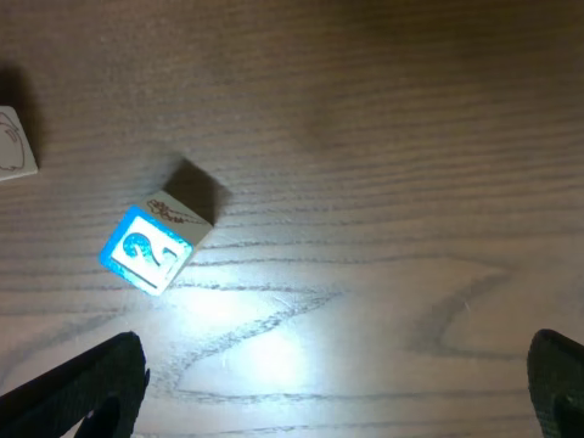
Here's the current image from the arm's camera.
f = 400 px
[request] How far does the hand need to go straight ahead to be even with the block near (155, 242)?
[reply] Ignoring sideways offset, the block near (155, 242) is ahead of the fingertips along the approach axis by 2.5 inches.
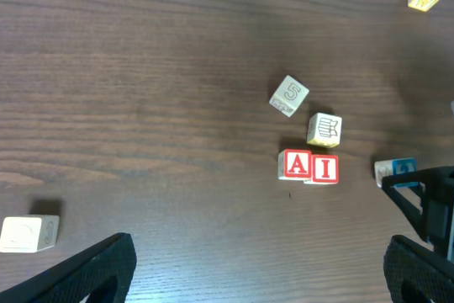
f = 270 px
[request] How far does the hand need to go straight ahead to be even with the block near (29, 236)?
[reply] Ignoring sideways offset, the block near (29, 236) is ahead of the fingertips along the approach axis by 4.3 inches.
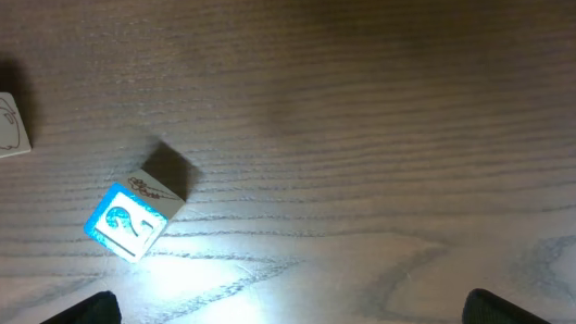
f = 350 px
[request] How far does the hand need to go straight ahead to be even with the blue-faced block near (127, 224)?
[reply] Ignoring sideways offset, the blue-faced block near (127, 224) is ahead of the fingertips along the approach axis by 2.5 inches.
